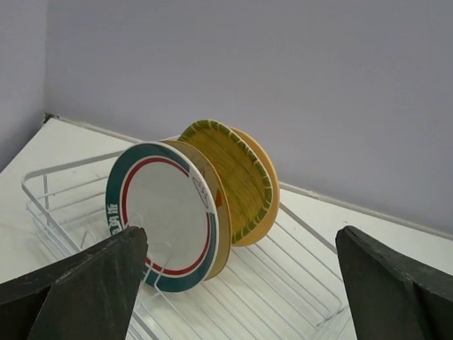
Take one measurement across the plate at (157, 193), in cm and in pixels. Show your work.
Real size ≈ 19.1 cm
Edges: (122, 153), (205, 276)
Size in the image = √((205 − 122)² + (276 − 153)²) = 148 px
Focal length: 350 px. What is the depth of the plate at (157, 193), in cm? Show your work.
Distance from the camera = focal length × real size ÷ size in the image = 350 × 19.1 ÷ 148 = 45.2 cm
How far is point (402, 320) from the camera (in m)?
0.09
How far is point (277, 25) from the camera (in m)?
0.62
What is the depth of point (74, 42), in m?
0.62
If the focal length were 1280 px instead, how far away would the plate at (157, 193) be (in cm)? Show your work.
Distance from the camera = focal length × real size ÷ size in the image = 1280 × 19.1 ÷ 148 = 165.2 cm
